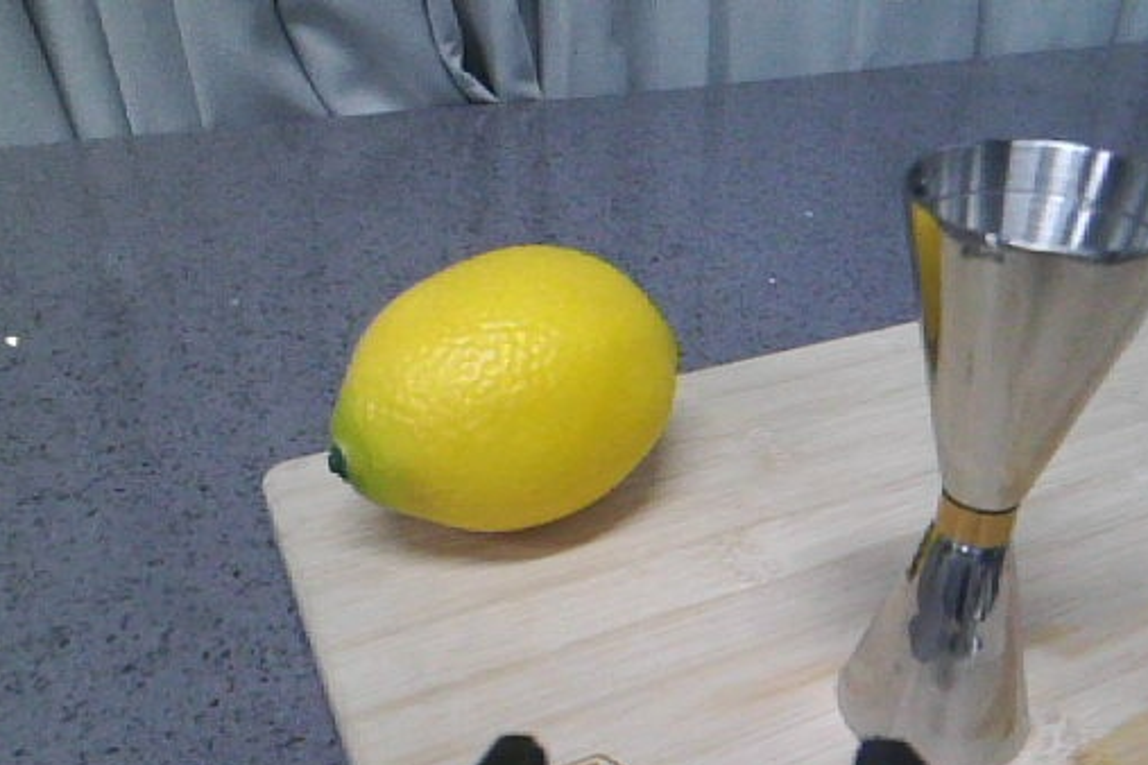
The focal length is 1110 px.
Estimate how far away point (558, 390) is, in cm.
25.1
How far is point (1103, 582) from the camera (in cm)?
28.0
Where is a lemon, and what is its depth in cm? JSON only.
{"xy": [506, 394], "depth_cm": 24.7}
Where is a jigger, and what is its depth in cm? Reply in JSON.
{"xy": [1044, 288], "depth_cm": 16.4}
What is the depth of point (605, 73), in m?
0.631
